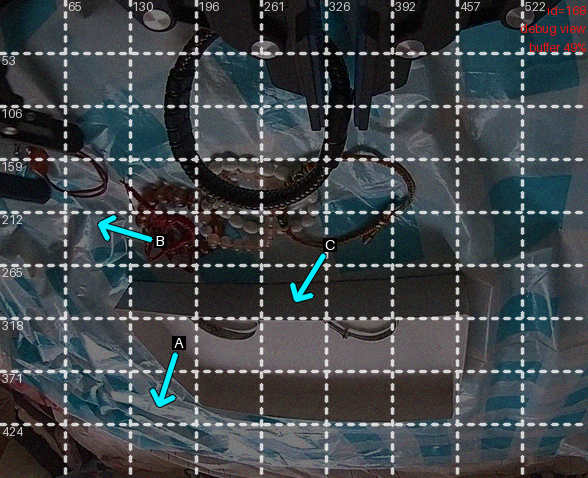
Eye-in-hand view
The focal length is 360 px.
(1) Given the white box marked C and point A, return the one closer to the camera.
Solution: the white box marked C
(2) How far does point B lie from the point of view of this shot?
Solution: 10.3 in
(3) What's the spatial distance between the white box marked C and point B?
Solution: 6.7 in
